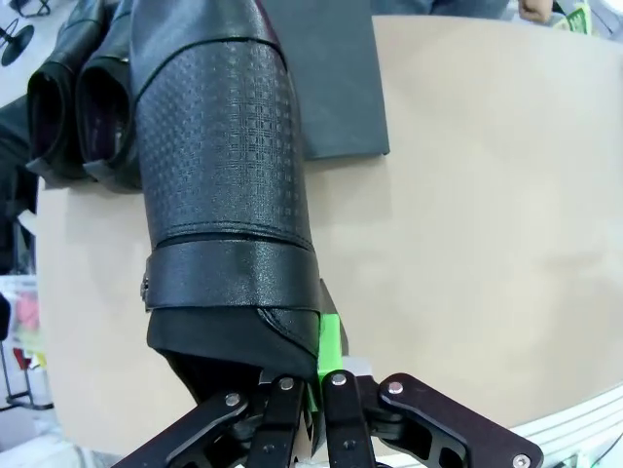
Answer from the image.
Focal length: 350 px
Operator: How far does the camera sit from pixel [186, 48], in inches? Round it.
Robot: 4 inches
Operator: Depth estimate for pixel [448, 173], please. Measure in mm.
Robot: 413 millimeters
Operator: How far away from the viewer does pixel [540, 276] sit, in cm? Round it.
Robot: 39 centimeters
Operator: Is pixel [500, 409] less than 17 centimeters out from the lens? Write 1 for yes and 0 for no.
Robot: 0
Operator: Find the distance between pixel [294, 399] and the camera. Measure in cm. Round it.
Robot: 10 centimeters
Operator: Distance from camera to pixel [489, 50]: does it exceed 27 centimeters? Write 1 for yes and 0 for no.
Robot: 1
